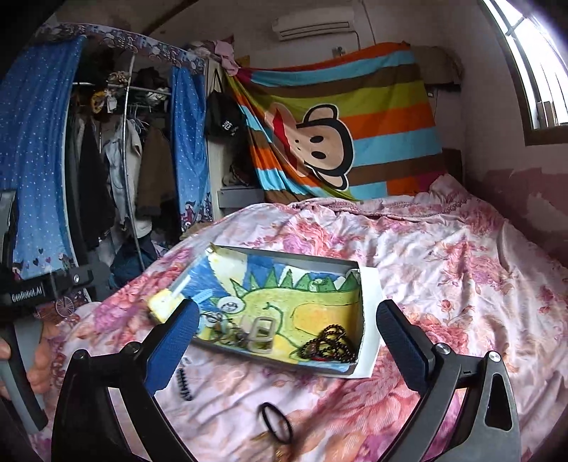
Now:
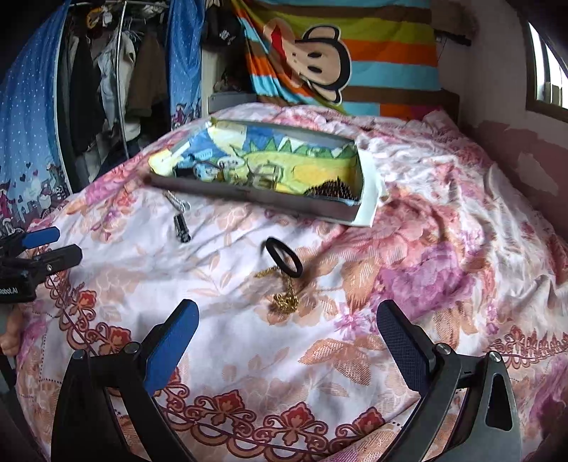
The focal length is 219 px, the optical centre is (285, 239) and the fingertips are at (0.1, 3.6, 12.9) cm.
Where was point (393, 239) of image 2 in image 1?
[386, 403]
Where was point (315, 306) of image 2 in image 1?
out of view
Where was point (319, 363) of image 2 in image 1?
out of view
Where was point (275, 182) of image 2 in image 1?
[272, 338]
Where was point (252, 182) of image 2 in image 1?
[249, 342]
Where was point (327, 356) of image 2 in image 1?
out of view
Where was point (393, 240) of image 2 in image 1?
[385, 404]
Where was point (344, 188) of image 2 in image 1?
[343, 340]
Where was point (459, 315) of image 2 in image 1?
out of view
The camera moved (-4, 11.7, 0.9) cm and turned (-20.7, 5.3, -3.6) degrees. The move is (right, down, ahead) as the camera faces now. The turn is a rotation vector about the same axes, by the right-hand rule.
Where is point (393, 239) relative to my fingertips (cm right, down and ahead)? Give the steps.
Same point in image 1: (386, 403)
Lens distortion: too large to triangulate
Estimated depth ≈ 23.3 cm
Right of the camera ≈ 12.6 cm
Down from the camera ≈ 0.0 cm
Offset = (right, down, depth) − fingertips = (12.6, 0.0, 23.3) − (0.1, 3.6, 12.9) = (12.5, -3.6, 10.4) cm
If I closed now, would that point be between the fingertips? no
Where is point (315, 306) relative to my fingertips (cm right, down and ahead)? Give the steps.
Same point in image 1: out of view, so can't triangulate
Estimated depth ≈ 16.4 cm
Right of the camera ≈ 2.3 cm
Down from the camera ≈ 5.2 cm
Offset = (right, down, depth) − fingertips = (2.3, 5.2, 16.4) − (0.1, 3.6, 12.9) = (2.2, 1.6, 3.5) cm
If I closed now, would that point be between the fingertips? no
